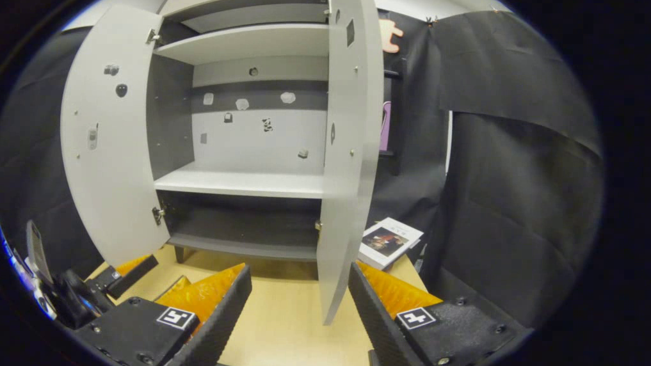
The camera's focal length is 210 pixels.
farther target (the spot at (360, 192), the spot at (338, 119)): The spot at (338, 119)
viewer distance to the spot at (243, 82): 55.9 cm
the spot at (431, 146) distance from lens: 97.0 cm
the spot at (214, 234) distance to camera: 56.2 cm
